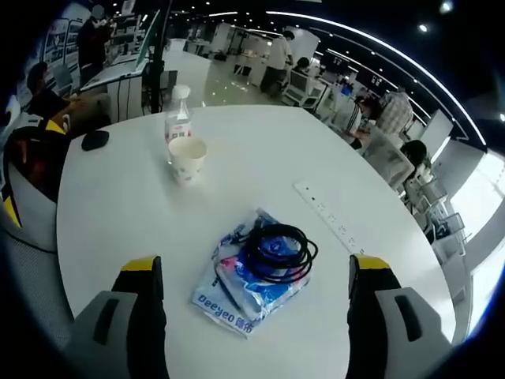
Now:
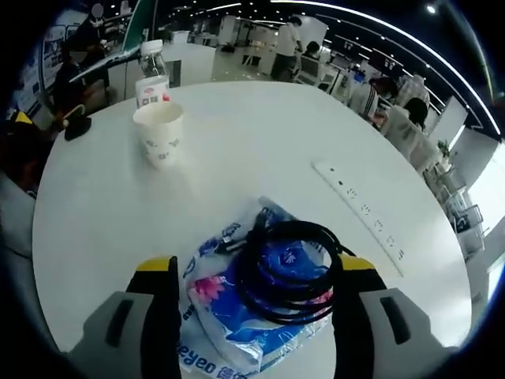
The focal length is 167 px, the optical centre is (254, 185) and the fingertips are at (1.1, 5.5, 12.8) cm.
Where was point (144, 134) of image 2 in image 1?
[178, 163]
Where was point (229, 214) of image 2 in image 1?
[236, 219]
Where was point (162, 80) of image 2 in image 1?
[188, 120]
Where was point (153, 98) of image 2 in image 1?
[181, 133]
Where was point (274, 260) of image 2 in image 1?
[266, 247]
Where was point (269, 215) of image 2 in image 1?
[263, 220]
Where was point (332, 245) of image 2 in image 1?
[302, 239]
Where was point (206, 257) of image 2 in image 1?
[224, 246]
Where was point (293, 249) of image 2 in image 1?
[278, 241]
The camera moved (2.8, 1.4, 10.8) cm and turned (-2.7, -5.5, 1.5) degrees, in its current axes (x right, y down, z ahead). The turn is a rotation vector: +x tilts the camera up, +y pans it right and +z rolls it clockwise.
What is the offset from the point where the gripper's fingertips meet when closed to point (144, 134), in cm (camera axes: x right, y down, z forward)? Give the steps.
In image 1: (178, 163)
Lens distortion: too large to triangulate
Depth by eye ≈ 16.3 cm
Right of the camera ≈ -13.2 cm
Down from the camera ≈ -6.2 cm
From the fingertips = (right, down, depth) - fingertips = (-13.2, -6.2, 16.3) - (1.1, 5.5, 12.8) = (-14.3, -11.7, 3.5) cm
Between the fingers? no
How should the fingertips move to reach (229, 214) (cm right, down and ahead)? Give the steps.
In image 1: (236, 219)
Lens distortion: small
Without the rotation = (236, 219) rotated by (2.7, 5.5, -1.5) degrees = (253, 211)
Disparity in x = 253 - 229 = 24 px
Pixels from centre = 253 - 254 = -1 px
Depth = (focal length * move right - pixels from centre * move ahead) / disparity = (167 * 2.8 - (-1) * 10.8) / 24 = (467.6 - (-10.8)) / 24 = 478.4 / 24 = 19.9 cm
Right of the camera = (x - centre x) * depth / focal length = (229 - 254) * 19.9 / 167 = -3.0 cm
Down from the camera = (y - centre y) * depth / focal length = (214 - 185) * 19.9 / 167 = 3.5 cm
From the fingertips = (right, down, depth) - fingertips = (-3.0, 3.5, 19.9) - (1.1, 5.5, 12.8) = (-4.1, -2.0, 7.1) cm
Between the fingers? no
